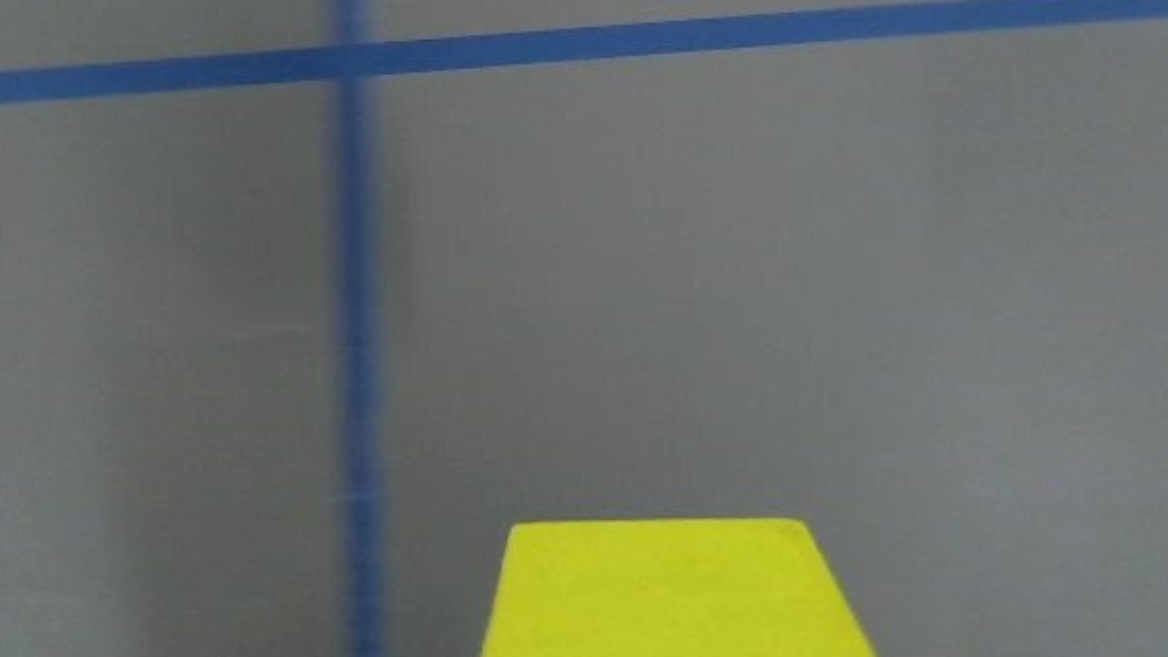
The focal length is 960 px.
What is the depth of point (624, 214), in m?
0.29
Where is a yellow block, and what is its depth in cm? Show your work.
Position in the image: (684, 604)
Endpoints: (495, 604), (845, 604)
Span in pixels = 845 − 495 = 350 px
Real span ≈ 4.6 cm
Depth = focal length × real span / span in pixels = 960 × 4.6 / 350 = 12.6 cm
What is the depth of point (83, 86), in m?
0.28
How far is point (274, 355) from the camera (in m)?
0.29
